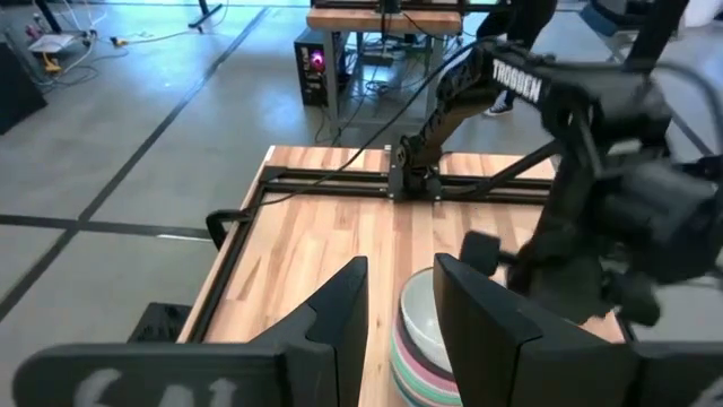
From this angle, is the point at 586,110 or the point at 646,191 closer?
the point at 646,191

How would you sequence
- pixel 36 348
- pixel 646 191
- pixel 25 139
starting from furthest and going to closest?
pixel 25 139 > pixel 36 348 > pixel 646 191

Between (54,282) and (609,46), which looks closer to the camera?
(54,282)

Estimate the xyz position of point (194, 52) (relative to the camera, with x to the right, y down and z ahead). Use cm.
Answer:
(-175.2, -159.1, 373.5)

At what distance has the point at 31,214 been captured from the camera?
6.920 feet

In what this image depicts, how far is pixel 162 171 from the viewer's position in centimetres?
236.9

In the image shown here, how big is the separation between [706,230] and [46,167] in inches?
127.32

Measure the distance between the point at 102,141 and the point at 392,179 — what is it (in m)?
2.67

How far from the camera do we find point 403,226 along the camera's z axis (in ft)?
2.69

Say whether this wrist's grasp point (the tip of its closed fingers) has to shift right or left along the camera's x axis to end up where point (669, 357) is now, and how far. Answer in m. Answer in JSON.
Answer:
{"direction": "right", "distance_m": 0.019}

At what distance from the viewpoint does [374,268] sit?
739 mm

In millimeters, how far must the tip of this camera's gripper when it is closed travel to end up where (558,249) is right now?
276

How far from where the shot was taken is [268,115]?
281.4 centimetres

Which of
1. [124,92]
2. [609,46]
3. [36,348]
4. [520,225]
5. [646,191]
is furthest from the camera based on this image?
[609,46]

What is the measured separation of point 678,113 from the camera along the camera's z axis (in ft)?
8.98

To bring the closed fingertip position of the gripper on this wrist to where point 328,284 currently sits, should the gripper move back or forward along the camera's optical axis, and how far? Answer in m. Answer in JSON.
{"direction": "back", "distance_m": 0.027}

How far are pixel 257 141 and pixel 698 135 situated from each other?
3.09 meters

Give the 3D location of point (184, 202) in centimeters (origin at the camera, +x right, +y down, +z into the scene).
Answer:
(-106.4, -2.6, 214.8)

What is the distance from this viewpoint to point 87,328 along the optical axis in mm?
1573

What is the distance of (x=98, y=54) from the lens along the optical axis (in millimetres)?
3773

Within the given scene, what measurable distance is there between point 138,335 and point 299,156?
2.039 feet

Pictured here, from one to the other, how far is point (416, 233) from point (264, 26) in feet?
13.85

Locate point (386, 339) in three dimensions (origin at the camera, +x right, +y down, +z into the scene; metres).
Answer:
(0.037, 0.228, 0.632)

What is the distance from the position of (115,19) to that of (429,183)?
535.6 centimetres

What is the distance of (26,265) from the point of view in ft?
6.04

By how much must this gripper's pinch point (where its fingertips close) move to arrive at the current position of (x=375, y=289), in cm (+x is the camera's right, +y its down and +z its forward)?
(1.0, 13.9, 59.4)

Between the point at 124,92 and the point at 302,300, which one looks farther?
the point at 124,92
